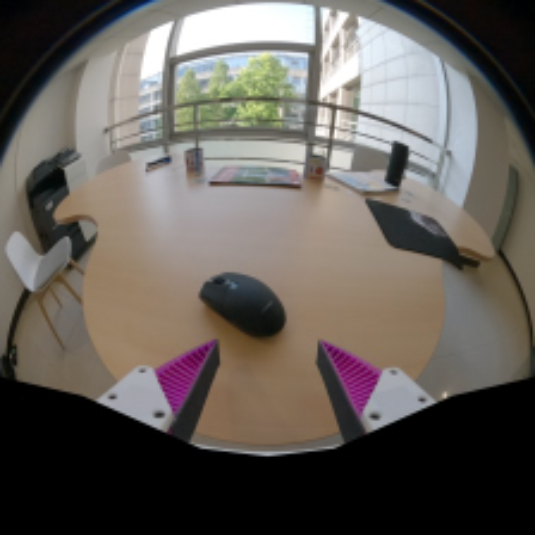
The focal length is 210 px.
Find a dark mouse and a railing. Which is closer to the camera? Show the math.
Dark mouse: at (247, 302), depth: about 21.9 cm
Railing: at (337, 132), depth: about 158.1 cm
Depths: 21.9 < 158.1
Answer: dark mouse
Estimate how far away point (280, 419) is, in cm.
15.6
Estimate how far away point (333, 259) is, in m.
0.333
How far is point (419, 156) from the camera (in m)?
1.547
